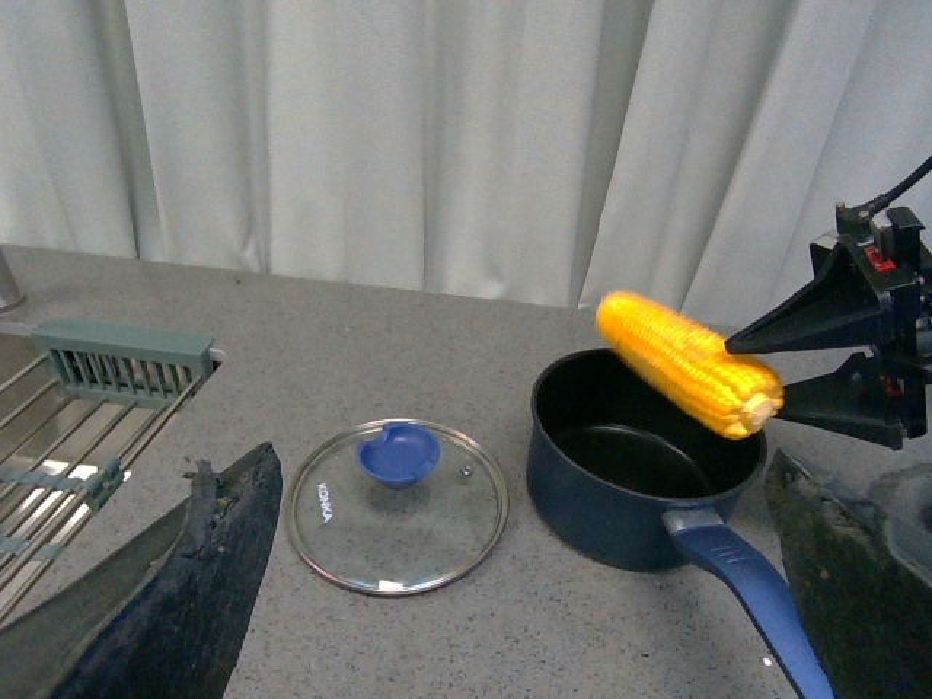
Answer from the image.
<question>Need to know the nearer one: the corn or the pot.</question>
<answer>The corn</answer>
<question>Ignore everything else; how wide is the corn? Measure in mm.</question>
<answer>48 mm</answer>
